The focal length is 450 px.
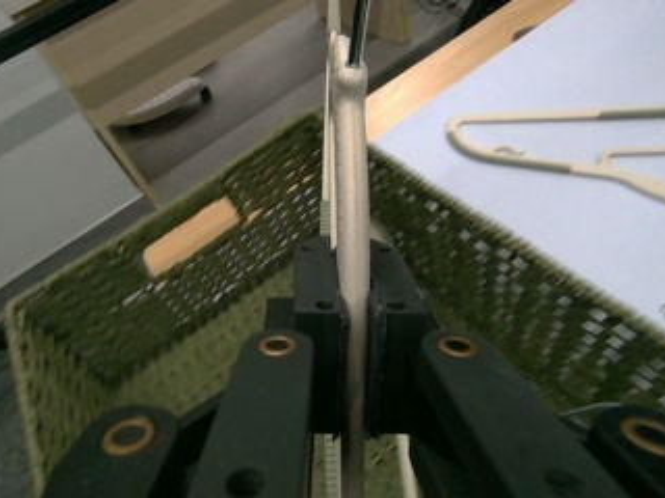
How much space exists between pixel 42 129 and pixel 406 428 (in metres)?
1.400

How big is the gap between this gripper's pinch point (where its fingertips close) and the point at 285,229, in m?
0.283

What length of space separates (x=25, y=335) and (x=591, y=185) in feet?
1.442

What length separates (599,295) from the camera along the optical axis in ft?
0.677

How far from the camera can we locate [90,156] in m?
1.284

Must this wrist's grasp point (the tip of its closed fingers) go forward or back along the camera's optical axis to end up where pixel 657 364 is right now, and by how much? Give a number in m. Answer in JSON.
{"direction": "forward", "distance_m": 0.083}

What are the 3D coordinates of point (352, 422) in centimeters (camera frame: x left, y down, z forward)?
(-0.3, 3.2, 8.3)

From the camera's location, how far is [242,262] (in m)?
0.383

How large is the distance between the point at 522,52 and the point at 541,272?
403 millimetres

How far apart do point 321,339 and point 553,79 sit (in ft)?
1.677

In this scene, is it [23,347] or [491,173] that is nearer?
[23,347]

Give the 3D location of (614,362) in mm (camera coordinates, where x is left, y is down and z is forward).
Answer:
(-132, 53, 222)

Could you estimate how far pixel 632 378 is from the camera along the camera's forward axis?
0.714ft

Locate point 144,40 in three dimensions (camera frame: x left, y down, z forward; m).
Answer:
(0.540, -0.599, 1.247)

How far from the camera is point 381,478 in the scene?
28.2 cm

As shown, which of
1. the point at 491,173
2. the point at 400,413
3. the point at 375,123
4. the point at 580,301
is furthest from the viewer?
the point at 375,123

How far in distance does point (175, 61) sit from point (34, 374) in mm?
1298

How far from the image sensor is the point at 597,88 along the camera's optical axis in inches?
18.38

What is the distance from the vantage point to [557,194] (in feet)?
1.292

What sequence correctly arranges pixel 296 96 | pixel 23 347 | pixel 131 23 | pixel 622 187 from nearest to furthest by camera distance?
pixel 23 347 → pixel 622 187 → pixel 131 23 → pixel 296 96

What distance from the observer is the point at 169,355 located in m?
0.368

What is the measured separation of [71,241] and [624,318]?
4.997 ft

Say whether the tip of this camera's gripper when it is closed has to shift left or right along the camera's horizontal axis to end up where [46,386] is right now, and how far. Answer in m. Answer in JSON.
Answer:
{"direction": "left", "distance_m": 0.172}

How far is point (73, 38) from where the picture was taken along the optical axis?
3.732 ft

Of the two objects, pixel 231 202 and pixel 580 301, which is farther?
pixel 231 202

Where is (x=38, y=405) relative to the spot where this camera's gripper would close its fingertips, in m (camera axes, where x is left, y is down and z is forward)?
(0.162, 0.079, 0.120)

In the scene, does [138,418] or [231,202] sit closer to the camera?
[138,418]
